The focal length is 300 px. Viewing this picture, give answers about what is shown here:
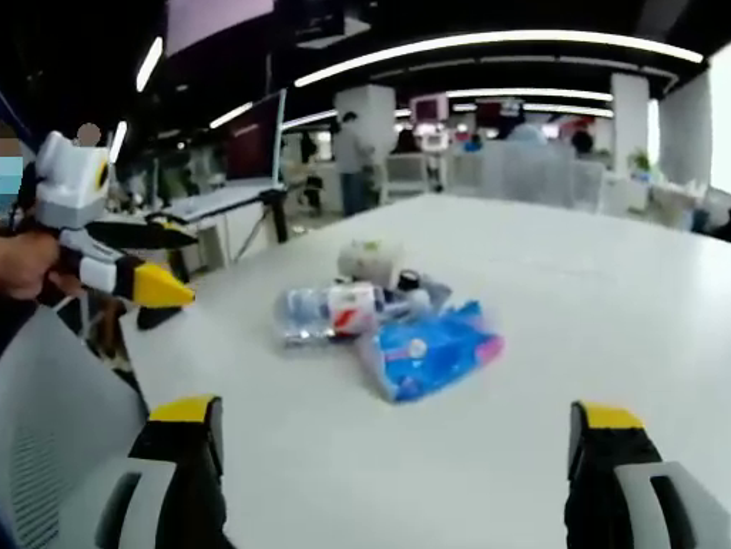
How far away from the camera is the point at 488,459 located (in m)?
0.18

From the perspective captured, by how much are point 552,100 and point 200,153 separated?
682.3 cm

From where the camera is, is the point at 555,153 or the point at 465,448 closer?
the point at 465,448

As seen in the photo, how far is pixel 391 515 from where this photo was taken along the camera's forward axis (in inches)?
6.16

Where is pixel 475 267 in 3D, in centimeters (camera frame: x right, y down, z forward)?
(19.2, -1.2, 50.7)

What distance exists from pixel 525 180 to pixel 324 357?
122.3 centimetres

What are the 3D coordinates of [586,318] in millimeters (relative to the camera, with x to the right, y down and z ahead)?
(290, 61, 319)

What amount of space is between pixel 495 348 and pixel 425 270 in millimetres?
250

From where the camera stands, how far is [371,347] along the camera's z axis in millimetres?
294

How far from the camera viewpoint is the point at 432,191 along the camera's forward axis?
2974 millimetres

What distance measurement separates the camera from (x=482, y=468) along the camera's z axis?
179mm

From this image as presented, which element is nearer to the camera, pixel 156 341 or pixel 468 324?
pixel 468 324

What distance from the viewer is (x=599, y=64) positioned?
286.1 centimetres

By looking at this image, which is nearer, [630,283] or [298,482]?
[298,482]

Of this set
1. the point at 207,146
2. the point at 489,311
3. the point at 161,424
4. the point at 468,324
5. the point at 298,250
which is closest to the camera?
the point at 161,424

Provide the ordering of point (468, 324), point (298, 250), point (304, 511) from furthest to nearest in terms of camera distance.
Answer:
1. point (298, 250)
2. point (468, 324)
3. point (304, 511)

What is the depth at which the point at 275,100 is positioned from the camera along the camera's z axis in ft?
2.09

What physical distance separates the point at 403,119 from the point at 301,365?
6.21 m

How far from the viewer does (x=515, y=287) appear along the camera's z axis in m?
0.43

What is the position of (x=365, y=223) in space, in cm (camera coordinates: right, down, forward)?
(-0.1, -14.7, 86.1)

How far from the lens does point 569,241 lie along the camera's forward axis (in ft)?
1.90

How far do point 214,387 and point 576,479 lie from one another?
1.092 feet

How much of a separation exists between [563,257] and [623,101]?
5.55 meters
